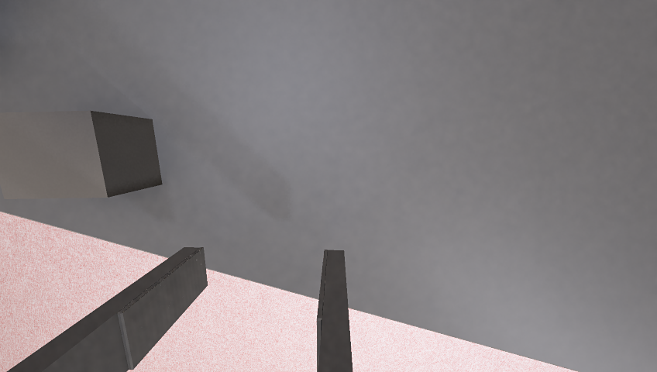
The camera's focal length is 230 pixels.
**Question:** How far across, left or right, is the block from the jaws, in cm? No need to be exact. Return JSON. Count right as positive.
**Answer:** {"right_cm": -7}

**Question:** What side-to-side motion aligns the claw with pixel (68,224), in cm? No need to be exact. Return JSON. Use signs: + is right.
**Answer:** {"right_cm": -11}

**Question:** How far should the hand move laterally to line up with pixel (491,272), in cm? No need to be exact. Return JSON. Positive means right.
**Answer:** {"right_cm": 12}

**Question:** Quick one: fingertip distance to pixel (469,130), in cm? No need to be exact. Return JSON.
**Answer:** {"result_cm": 11}

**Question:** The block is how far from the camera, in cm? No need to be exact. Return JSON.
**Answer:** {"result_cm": 9}

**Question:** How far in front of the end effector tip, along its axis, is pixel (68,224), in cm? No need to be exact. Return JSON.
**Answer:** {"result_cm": 2}

